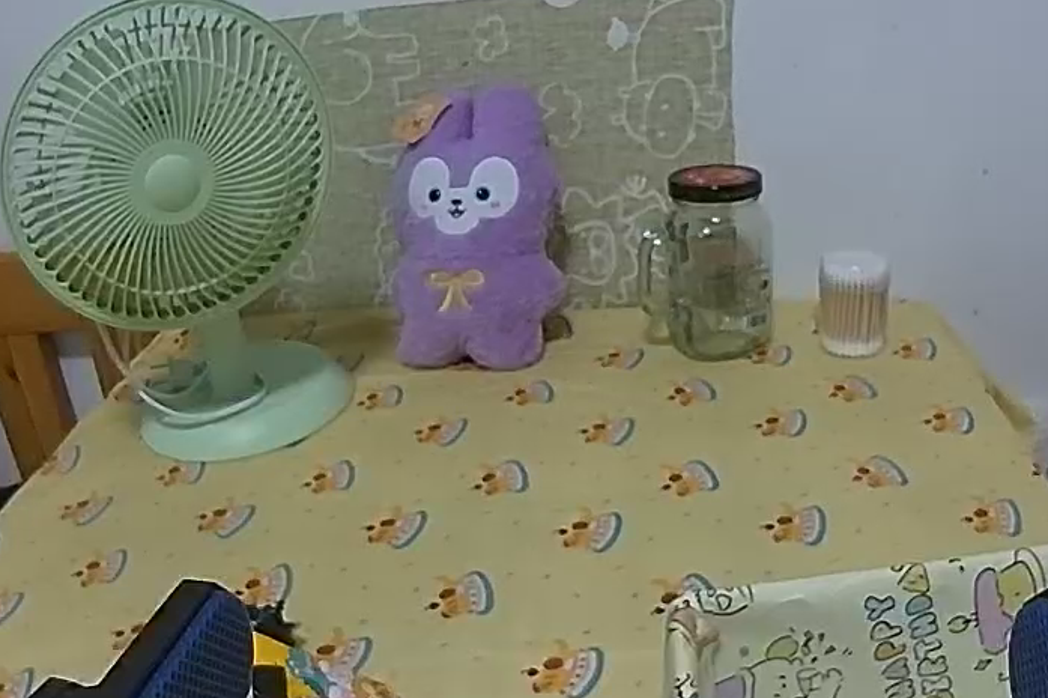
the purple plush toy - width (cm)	12.1
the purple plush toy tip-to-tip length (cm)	22.5
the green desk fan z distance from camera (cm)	48.8
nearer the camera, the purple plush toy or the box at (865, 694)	box
